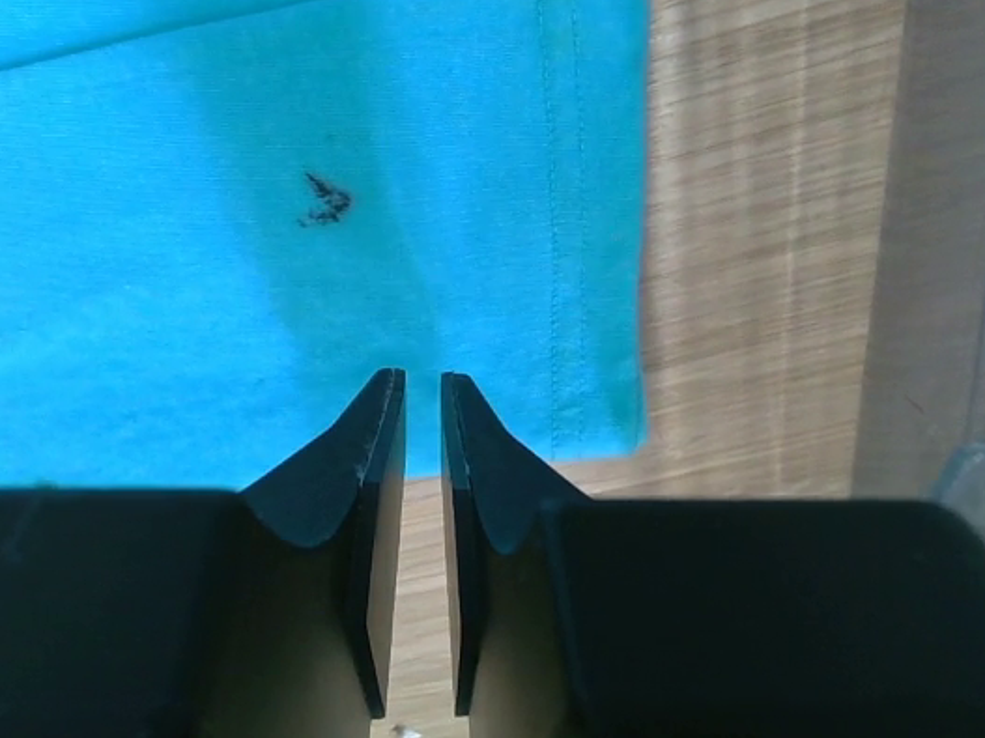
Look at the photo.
**fingertips to the cloth at (128, 262) under 10 cm? Return JSON.**
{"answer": true}

